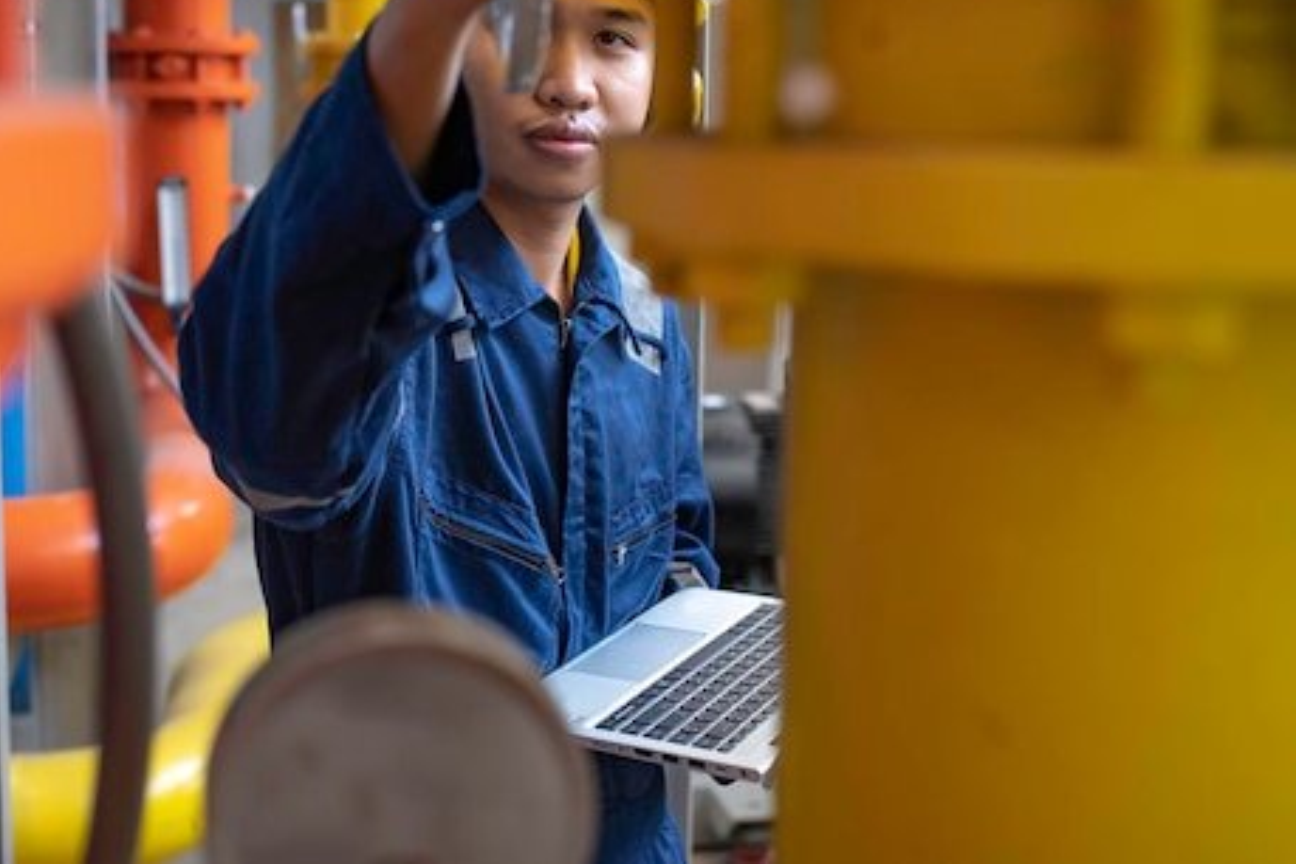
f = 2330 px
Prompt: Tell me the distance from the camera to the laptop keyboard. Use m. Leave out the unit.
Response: 2.39

